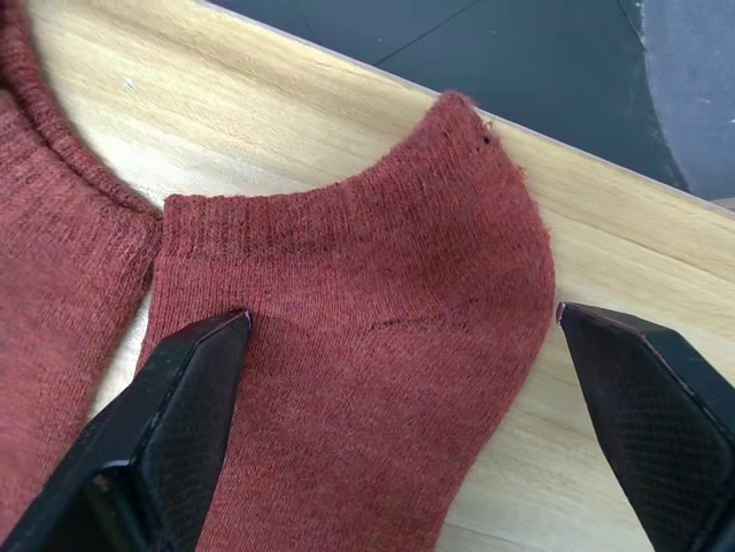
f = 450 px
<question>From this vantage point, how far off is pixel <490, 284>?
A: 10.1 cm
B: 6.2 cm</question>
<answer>A</answer>
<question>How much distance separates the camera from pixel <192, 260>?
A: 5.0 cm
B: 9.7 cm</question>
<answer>B</answer>
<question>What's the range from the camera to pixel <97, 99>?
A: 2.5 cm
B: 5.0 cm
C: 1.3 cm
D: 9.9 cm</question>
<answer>D</answer>
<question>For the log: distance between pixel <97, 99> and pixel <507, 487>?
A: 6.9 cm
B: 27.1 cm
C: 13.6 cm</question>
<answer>C</answer>
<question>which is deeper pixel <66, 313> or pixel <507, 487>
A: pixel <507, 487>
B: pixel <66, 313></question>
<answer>A</answer>
